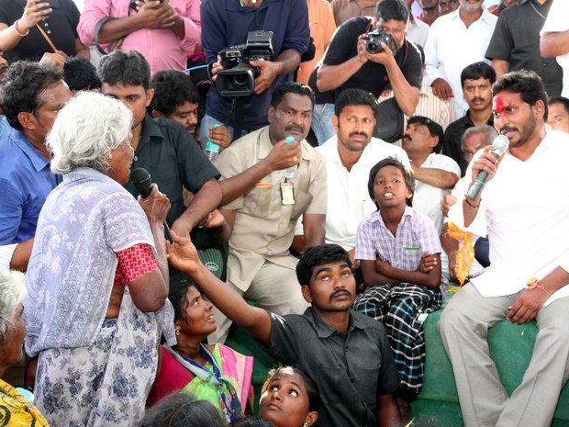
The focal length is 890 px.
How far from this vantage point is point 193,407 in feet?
8.21

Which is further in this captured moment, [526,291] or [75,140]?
[526,291]

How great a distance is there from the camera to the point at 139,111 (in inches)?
178

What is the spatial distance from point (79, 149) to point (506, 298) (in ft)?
7.58

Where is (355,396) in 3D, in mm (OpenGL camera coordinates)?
(327, -838, -4098)

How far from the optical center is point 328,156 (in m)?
5.68

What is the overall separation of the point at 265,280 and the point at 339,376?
102 centimetres

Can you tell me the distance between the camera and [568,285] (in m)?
4.30

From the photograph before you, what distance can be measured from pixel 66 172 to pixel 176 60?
9.58ft

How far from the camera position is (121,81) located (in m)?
4.55

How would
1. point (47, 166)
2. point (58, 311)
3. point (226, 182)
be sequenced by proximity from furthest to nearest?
1. point (226, 182)
2. point (47, 166)
3. point (58, 311)

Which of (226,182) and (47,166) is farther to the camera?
(226,182)

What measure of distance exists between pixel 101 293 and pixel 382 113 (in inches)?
136

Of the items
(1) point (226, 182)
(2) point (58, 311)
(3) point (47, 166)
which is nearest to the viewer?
(2) point (58, 311)

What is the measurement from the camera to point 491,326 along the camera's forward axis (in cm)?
439

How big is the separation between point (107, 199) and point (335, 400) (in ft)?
5.19

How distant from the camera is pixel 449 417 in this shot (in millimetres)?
4506

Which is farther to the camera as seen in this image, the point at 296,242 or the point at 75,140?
the point at 296,242

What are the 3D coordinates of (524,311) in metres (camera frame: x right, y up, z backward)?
(1.16, -0.47, -4.30)

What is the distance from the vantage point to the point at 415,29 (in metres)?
7.15

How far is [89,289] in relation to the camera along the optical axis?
3128mm

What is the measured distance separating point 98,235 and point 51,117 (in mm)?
1183

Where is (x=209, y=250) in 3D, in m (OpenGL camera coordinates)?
(-0.39, -0.19, -4.72)
